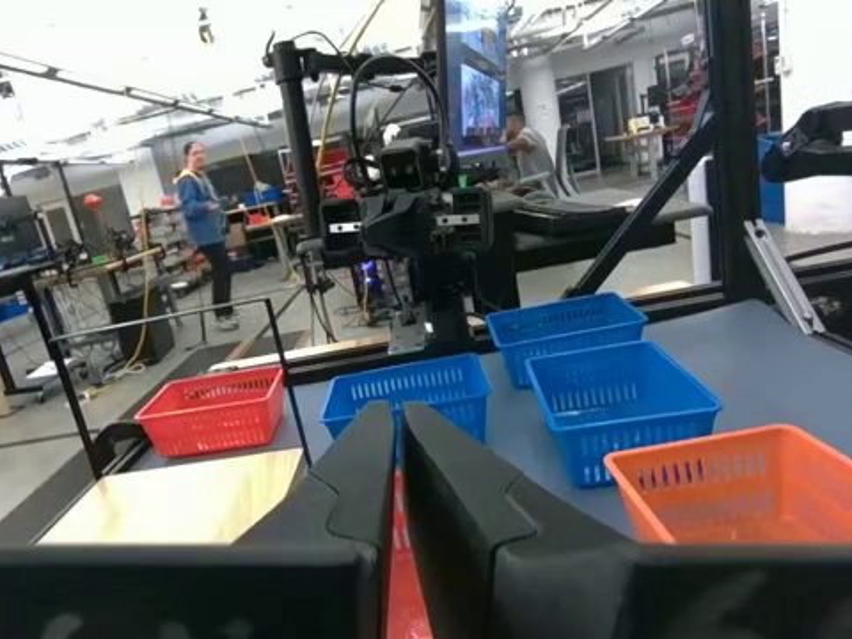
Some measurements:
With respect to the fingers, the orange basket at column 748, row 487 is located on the right.
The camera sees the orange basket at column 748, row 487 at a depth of thirty-six centimetres.
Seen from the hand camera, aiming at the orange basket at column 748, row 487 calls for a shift down.
